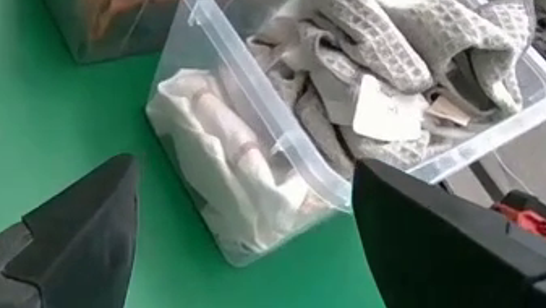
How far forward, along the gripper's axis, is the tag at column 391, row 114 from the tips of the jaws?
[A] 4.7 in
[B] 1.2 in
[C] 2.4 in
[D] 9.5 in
[A] 4.7 in
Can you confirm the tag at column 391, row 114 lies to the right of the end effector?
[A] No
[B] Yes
[B] Yes
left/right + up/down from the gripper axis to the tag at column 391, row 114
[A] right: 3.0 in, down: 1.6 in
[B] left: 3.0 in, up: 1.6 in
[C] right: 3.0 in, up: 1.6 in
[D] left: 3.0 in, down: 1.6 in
[A] right: 3.0 in, down: 1.6 in
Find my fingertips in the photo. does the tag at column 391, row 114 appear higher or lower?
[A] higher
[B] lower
[A] higher
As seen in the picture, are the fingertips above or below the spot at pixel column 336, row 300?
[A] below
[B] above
[B] above
